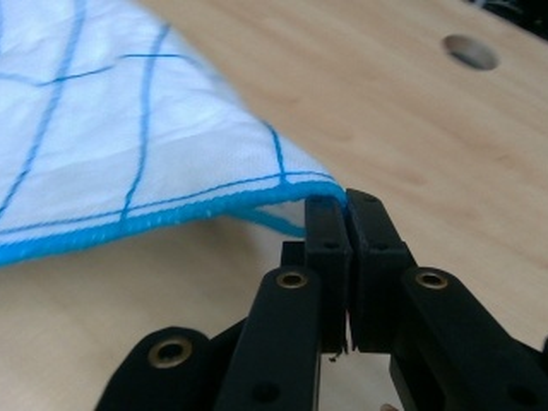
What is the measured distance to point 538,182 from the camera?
22.5cm

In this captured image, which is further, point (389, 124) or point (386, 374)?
point (389, 124)

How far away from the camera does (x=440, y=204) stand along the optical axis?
0.672 ft

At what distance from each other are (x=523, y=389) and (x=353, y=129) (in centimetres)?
19.8

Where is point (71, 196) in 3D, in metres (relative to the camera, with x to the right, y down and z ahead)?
(-0.080, -0.004, 0.154)

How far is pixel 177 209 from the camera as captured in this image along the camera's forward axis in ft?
0.419

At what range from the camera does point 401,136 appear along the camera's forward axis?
23.2cm

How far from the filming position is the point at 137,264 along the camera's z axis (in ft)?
0.540

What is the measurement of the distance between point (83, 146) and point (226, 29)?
145 mm

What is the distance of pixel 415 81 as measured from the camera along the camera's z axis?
26.7cm

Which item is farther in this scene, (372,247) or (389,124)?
(389,124)

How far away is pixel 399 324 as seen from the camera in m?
0.074

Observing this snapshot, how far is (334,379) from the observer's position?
0.148 meters

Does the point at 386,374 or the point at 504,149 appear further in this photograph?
the point at 504,149

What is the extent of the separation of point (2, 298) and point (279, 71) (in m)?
0.194

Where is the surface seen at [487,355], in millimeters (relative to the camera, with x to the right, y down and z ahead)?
(31, 22, 51)

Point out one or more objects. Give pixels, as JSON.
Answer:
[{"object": "cloth", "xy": [69, 154]}]

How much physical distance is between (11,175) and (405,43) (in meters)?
0.279
